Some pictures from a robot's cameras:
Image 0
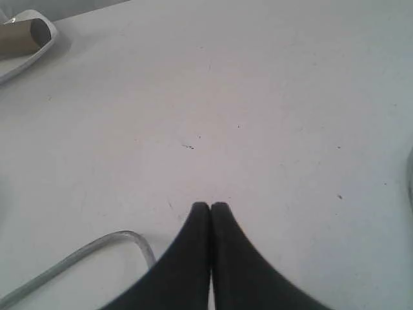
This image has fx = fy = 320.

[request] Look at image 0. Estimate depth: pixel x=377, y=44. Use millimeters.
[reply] 357 mm
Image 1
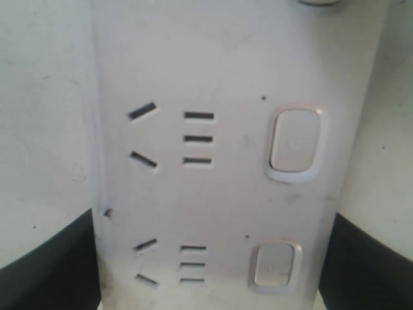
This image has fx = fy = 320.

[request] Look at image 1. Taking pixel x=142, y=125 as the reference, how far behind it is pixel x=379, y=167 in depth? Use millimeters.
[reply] 45 mm
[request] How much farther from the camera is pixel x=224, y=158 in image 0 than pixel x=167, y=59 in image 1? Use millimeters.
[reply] 229 mm
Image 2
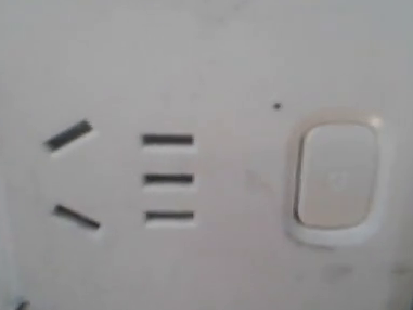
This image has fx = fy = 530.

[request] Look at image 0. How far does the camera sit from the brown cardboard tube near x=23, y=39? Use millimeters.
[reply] 514 mm
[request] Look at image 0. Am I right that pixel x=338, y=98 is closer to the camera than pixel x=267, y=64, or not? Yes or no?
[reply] yes
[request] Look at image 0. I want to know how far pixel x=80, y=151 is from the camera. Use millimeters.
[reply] 345 mm
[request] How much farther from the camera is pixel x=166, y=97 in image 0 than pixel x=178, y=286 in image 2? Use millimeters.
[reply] 304 mm
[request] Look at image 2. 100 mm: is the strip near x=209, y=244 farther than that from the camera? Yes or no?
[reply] no
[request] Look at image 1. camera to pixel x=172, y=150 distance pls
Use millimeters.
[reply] 70 mm
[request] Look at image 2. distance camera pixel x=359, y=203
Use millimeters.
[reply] 72 mm
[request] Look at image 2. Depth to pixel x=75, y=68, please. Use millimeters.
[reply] 63 mm
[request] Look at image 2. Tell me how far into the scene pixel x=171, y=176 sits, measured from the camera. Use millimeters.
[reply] 70 mm
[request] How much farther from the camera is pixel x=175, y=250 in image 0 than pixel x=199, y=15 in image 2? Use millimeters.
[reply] 23 mm
